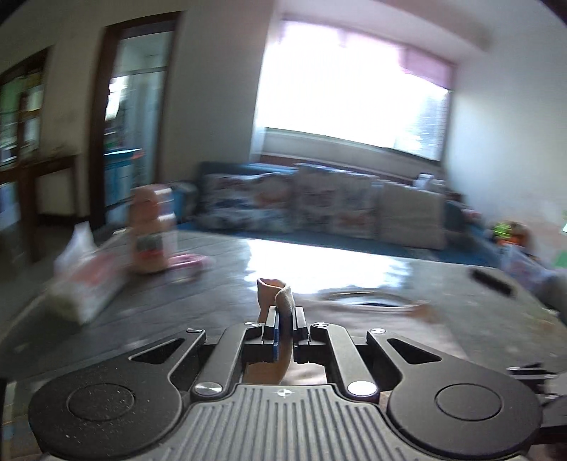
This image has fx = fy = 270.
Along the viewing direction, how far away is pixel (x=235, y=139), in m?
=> 1.86 meters
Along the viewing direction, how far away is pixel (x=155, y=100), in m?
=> 3.15 meters
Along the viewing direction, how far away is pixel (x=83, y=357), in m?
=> 0.23 meters
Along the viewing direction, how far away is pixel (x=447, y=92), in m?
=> 2.26 meters
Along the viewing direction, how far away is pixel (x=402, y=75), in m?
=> 2.23 meters
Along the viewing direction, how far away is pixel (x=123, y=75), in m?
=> 2.70 meters
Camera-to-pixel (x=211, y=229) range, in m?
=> 1.54 meters
